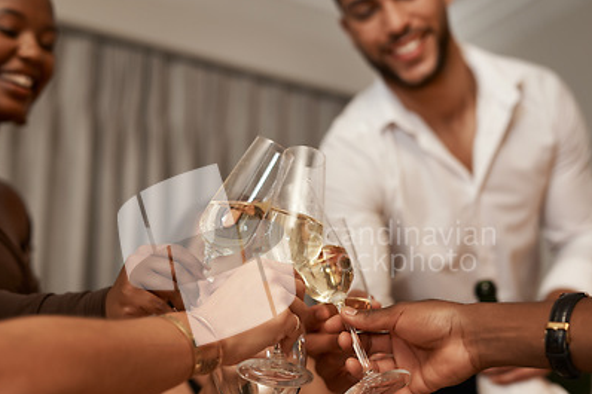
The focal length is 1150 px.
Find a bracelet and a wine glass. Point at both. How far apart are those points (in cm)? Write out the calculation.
Bracelet: pixel (561, 335), depth ≈ 107.3 cm
Wine glass: pixel (292, 244), depth ≈ 104.4 cm
Gap in the image plane ≈ 26.5 cm
Depth gap = 107.3 − 104.4 = 2.9 cm
Distance = √(gap in the image plane² + depth gap²) = √(26.5² + 2.9²) = 26.7 cm
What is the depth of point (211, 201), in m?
0.985
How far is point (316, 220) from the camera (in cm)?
106.4
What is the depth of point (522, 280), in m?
1.754
